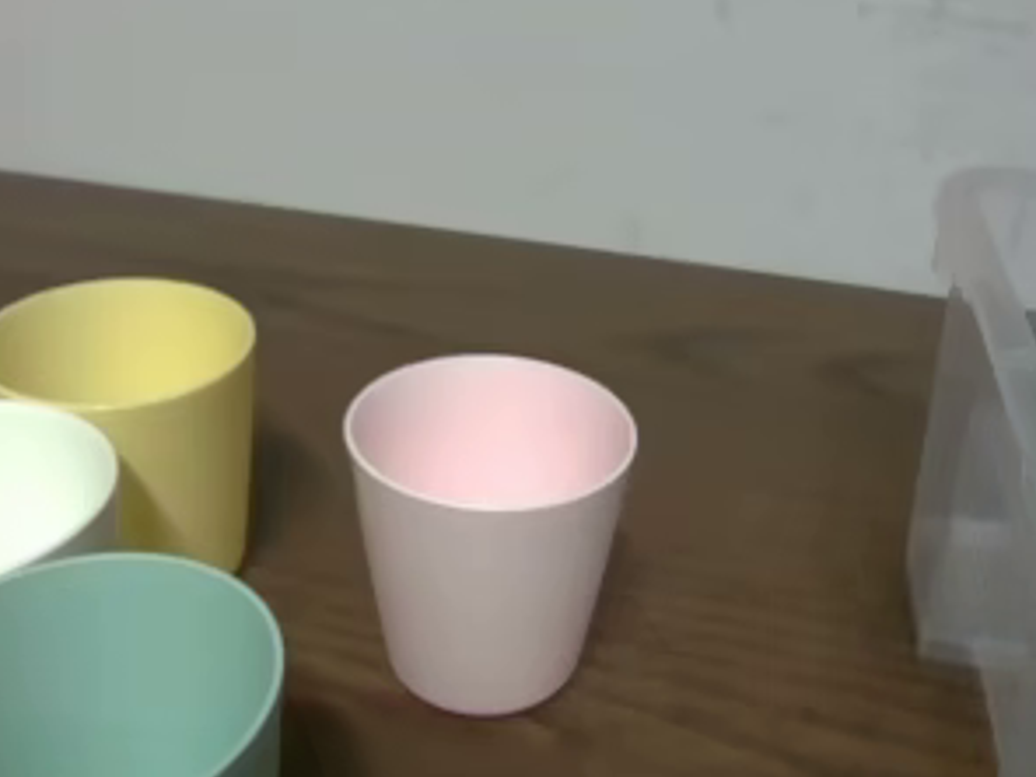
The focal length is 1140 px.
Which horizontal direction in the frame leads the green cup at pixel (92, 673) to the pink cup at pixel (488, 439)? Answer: right
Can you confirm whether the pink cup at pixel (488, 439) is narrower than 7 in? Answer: Yes
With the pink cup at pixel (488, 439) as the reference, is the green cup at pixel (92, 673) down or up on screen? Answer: down
